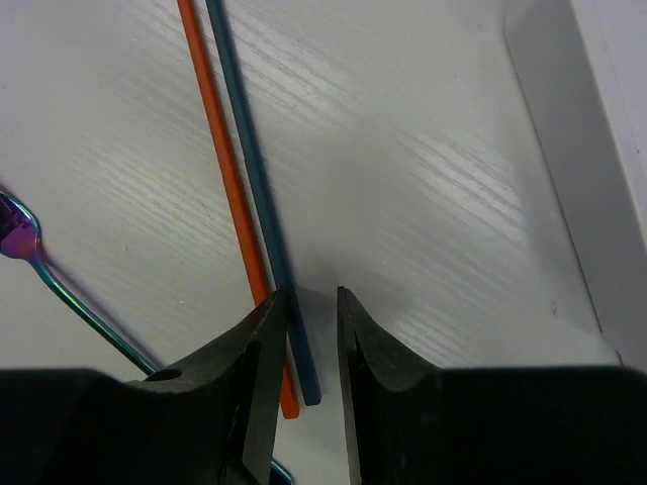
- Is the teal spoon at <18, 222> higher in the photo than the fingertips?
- Yes.
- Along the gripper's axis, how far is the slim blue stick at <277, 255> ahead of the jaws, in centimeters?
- Roughly 1.3 cm ahead of the tips.
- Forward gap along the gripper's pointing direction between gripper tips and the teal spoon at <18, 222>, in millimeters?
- Close to 26 mm.
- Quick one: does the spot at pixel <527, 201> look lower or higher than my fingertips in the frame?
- In the frame, the spot at pixel <527, 201> appears higher than the fingertips.
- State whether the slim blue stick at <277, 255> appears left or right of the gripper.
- My answer: left.
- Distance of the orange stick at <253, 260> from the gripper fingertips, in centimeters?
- roughly 2.6 cm
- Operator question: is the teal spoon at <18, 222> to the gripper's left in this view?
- Yes.
